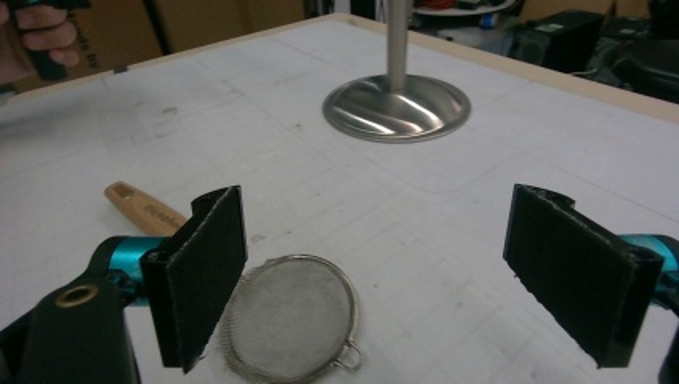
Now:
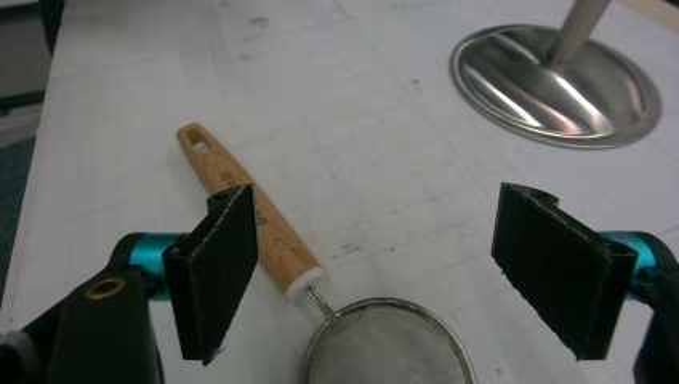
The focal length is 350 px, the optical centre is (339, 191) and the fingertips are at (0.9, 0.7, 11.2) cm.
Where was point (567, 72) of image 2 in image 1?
[406, 95]
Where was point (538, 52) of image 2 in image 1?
[381, 85]
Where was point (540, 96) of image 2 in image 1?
[390, 114]
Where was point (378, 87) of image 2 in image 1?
[269, 134]
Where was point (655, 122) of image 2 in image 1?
[468, 114]
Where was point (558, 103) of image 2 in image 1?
[405, 114]
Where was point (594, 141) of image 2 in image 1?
[430, 134]
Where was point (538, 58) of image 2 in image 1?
[381, 88]
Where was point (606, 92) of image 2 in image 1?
[434, 101]
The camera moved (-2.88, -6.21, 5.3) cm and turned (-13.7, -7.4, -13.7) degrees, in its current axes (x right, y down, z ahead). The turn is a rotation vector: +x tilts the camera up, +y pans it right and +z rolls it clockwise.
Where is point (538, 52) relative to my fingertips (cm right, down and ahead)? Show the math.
Match in image 1: (381, 85)
Lens distortion: small
Without the rotation = (381, 85) rotated by (13.7, 7.4, 13.7) degrees = (473, 1)
Parallax in x = 473 - 538 = -65 px
Pixels from centre = 473 - 339 = 134 px
Depth = (focal length · move right - pixels from centre · move ahead) / parallax = (350 · (-2.88) - 134 · 5.3) / (-65) = (-1008 - 710.2) / (-65) = -1718.2 / (-65) = 26.4 cm
Right of the camera ≈ 15.2 cm
Down from the camera ≈ -10.7 cm
From the fingertips = (right, down, depth) - fingertips = (15.2, -10.7, 26.4) - (0.9, 0.7, 11.2) = (14.3, -11.4, 15.2) cm
Would closing now pinch that exact spot? no
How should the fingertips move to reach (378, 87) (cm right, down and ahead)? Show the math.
Match in image 1: (269, 134)
Lens distortion: small
Without the rotation = (269, 134) rotated by (13.7, 7.4, 13.7) degrees = (338, 34)
Parallax in y = 34 - 87 = -53 px
Pixels from centre = 34 - 191 = -157 px
Depth = (focal length · move down - pixels from centre · move ahead) / parallax = (350 · (-6.21) - (-157) · 5.3) / (-53) = (-2173.5 - (-832.1)) / (-53) = -1341.4 / (-53) = 25.3 cm
Right of the camera = (x - centre x) · depth / focal length = (378 - 339) · 25.3 / 350 = 2.8 cm
Down from the camera = (y - centre y) · depth / focal length = (87 - 191) · 25.3 / 350 = -7.5 cm
From the fingertips = (right, down, depth) - fingertips = (2.8, -7.5, 25.3) - (0.9, 0.7, 11.2) = (1.9, -8.2, 14.1) cm
Would closing now pinch that exact spot? no
